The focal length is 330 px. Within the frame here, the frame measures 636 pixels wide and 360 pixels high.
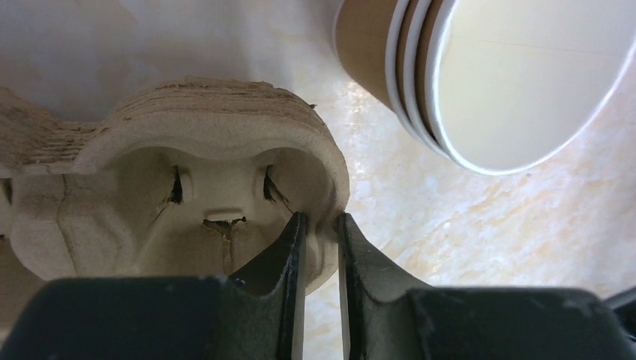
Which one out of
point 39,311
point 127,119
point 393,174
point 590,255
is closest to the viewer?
point 39,311

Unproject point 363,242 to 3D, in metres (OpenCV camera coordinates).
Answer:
(0.013, 0.021, 0.107)

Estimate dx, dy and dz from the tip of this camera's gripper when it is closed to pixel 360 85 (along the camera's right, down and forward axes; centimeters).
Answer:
(2.2, -7.7, 4.7)

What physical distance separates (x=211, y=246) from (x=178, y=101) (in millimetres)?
86

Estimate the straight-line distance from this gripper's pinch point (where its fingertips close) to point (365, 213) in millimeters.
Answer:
124

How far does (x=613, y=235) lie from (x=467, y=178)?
0.32 metres

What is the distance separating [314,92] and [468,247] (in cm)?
24.2

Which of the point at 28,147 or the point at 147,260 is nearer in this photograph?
the point at 28,147

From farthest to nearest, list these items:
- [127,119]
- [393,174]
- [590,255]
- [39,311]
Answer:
1. [590,255]
2. [393,174]
3. [127,119]
4. [39,311]

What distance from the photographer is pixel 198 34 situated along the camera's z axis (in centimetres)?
17.1

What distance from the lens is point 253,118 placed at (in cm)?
10.6

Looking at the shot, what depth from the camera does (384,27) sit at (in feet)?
0.38

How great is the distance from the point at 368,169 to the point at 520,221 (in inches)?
8.42

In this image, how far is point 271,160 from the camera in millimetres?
168

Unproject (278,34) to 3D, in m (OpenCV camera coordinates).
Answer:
(-0.026, -0.083, 0.184)

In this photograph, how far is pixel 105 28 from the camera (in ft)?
0.51

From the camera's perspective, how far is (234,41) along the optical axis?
0.18 meters

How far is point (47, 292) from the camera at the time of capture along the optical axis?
0.03 metres

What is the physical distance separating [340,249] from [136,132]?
0.08m

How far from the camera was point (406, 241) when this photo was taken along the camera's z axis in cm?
30.2

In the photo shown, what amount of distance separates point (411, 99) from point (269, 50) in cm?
10.8

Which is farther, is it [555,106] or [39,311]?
[555,106]

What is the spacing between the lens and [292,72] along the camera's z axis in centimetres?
19.6

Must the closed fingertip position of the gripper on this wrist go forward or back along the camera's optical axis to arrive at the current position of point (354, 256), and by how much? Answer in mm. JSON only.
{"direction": "back", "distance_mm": 55}

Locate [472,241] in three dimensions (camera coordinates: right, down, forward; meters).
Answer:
(0.156, 0.065, 0.338)

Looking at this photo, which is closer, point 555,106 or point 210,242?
point 555,106

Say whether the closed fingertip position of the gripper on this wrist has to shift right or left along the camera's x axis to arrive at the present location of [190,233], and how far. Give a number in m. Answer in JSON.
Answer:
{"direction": "left", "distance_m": 0.069}
